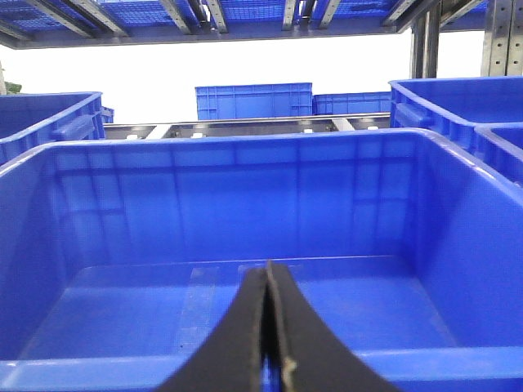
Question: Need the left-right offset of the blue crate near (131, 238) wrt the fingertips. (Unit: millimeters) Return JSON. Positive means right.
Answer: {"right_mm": -159}

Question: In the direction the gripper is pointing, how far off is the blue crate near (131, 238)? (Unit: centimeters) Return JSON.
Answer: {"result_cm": 33.5}

